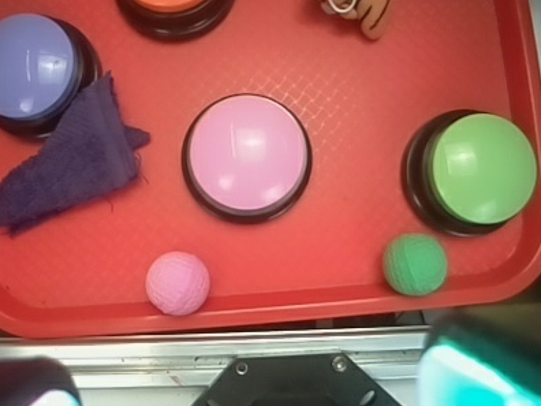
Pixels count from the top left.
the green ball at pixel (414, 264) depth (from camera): 288 mm
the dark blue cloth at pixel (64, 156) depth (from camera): 293 mm
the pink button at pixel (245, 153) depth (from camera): 285 mm
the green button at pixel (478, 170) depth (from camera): 288 mm
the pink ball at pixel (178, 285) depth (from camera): 280 mm
